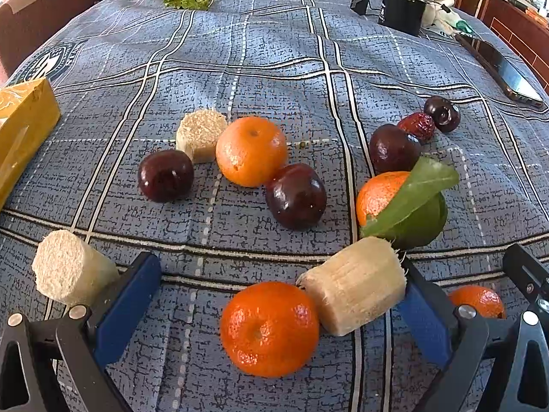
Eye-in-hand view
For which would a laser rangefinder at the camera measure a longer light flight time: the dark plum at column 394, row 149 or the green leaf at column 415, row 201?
the dark plum

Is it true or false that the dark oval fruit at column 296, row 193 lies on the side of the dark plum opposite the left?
false

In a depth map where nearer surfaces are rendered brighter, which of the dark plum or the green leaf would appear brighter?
the green leaf

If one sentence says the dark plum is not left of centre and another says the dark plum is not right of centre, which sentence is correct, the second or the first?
the first

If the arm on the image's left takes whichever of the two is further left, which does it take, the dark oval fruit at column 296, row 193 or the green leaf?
the dark oval fruit

